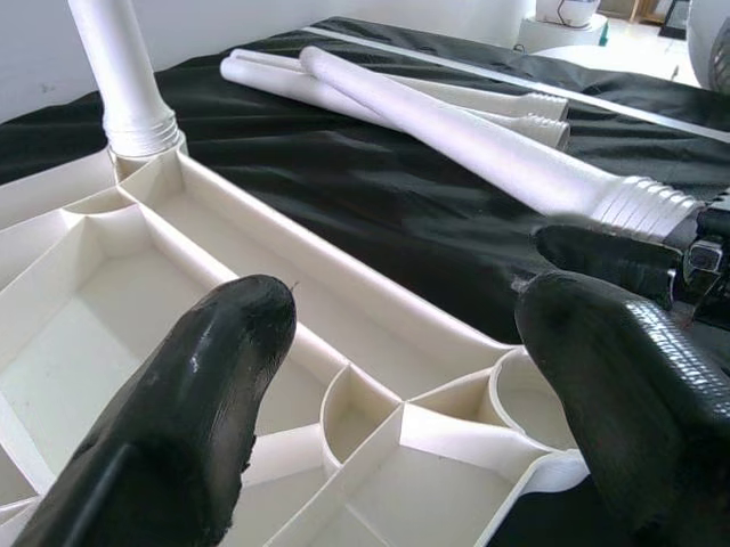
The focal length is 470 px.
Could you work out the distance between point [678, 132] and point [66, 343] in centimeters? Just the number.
56.2
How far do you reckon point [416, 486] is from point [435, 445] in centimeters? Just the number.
1.7
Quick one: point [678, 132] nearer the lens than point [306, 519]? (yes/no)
no
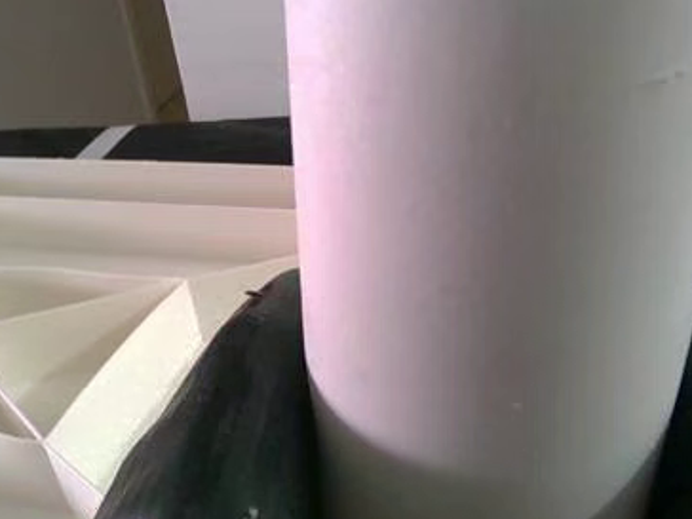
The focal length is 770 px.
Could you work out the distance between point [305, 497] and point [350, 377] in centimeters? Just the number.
1.2
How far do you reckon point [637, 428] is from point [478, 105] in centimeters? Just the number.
3.1
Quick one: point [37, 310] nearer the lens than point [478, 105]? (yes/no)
no
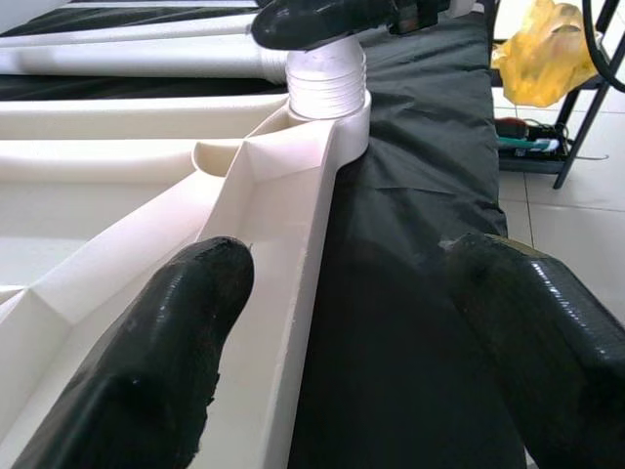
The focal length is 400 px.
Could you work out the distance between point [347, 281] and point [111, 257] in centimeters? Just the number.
11.5
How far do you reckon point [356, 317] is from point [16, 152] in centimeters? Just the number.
24.5
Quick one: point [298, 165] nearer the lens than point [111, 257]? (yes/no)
no
